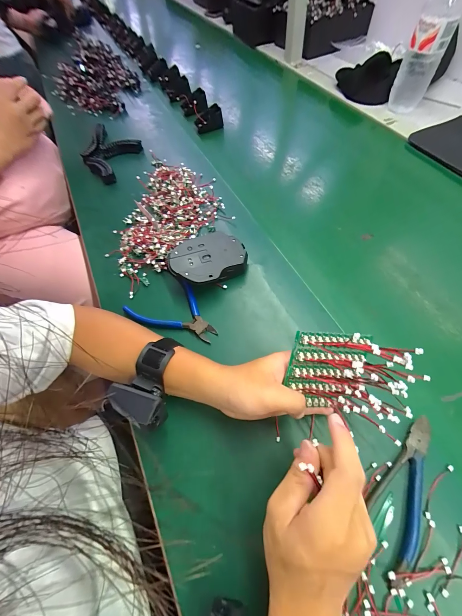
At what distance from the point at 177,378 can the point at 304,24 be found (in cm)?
110.2

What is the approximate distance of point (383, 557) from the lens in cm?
23.9

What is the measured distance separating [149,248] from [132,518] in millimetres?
417

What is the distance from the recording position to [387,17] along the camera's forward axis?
0.851 meters

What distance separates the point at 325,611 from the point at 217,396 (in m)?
0.163

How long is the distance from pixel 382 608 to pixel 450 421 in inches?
7.34

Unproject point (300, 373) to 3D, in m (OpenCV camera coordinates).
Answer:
(0.068, 0.064, 0.256)

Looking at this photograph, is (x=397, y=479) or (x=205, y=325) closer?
(x=397, y=479)

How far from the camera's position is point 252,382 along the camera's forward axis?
0.251 m

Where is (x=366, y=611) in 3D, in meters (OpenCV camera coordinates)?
(0.115, 0.257, 0.221)

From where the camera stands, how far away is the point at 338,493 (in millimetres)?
174

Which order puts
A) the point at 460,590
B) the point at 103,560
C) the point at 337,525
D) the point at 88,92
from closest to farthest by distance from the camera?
the point at 337,525
the point at 460,590
the point at 103,560
the point at 88,92

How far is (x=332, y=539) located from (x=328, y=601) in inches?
1.96

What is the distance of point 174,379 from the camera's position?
28.1 centimetres

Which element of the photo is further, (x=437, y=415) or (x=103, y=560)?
(x=103, y=560)

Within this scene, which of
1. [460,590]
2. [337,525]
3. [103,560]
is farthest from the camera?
[103,560]

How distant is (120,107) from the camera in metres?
0.723

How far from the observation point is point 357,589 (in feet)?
0.753

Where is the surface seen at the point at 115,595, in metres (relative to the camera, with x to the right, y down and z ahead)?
(-0.149, 0.369, 0.335)

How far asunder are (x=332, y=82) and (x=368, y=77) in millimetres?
91

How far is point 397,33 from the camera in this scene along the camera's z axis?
2.916ft

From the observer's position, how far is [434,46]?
528 mm

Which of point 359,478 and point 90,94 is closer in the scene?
point 359,478
